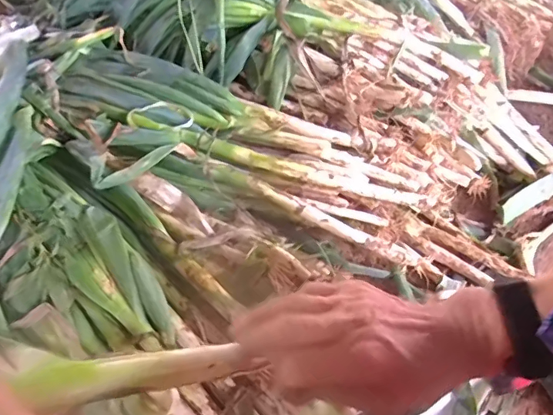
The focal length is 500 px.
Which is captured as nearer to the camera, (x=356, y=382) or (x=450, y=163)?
(x=356, y=382)

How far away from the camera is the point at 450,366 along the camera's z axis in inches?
12.65

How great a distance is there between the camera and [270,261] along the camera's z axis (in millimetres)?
748

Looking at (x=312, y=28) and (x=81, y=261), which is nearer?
(x=81, y=261)

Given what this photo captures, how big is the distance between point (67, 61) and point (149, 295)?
21.73 inches

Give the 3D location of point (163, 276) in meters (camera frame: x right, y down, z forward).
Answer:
(-0.167, 0.102, 0.734)

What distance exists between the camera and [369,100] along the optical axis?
1.00 meters

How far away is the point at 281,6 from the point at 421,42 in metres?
0.30

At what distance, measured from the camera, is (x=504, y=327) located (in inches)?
12.85

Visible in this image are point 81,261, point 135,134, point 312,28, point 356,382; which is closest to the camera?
point 356,382

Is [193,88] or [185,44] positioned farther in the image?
[185,44]

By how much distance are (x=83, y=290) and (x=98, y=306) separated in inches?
1.16

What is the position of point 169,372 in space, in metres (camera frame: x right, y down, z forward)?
(-0.074, 0.114, 0.342)

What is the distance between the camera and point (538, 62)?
1451 millimetres

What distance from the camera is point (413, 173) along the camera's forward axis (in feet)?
3.31

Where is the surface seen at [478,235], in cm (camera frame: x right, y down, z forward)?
(42.2, 5.9, 103.3)

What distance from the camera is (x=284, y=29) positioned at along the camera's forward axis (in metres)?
0.99

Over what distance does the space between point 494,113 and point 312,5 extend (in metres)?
0.49

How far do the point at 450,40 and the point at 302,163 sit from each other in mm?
469

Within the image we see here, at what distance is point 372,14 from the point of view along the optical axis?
3.574ft

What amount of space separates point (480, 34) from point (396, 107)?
43.8cm

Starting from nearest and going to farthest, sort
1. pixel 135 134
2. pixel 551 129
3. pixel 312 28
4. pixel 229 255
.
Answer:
pixel 229 255
pixel 135 134
pixel 312 28
pixel 551 129

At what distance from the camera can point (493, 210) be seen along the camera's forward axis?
106.6 centimetres
